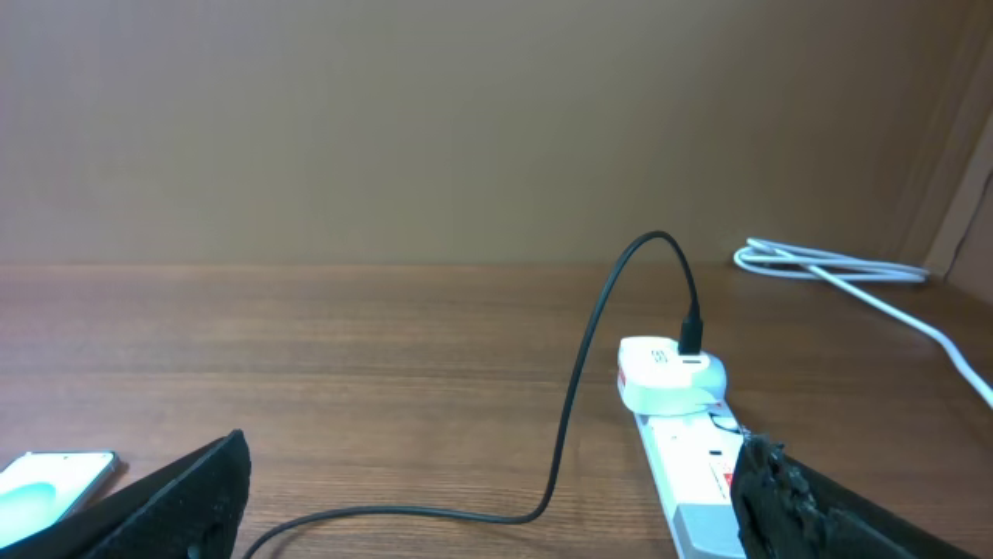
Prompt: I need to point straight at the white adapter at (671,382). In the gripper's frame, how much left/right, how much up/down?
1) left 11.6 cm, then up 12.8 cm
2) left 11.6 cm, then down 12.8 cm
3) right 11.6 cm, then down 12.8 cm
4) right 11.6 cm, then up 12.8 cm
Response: 3

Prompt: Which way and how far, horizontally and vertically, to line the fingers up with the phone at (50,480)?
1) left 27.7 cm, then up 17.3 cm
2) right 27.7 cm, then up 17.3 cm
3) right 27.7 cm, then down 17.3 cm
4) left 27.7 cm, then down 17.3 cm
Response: 4

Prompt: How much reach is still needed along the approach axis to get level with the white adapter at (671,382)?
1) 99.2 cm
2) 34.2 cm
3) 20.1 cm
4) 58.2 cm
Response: 3

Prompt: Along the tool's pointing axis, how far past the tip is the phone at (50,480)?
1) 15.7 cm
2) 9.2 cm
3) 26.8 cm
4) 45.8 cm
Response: 1

